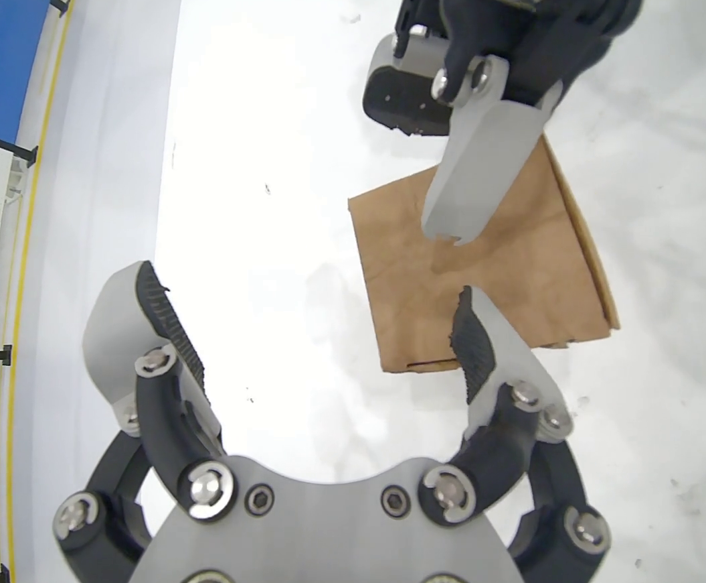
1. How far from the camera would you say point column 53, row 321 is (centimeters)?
162 centimeters.
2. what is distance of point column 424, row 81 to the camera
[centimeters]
14 centimeters.
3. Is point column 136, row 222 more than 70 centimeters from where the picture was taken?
Yes.
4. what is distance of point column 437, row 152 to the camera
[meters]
0.22 meters.
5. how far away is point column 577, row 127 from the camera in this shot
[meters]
0.19 meters.
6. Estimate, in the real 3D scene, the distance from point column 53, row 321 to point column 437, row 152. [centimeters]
225 centimeters.
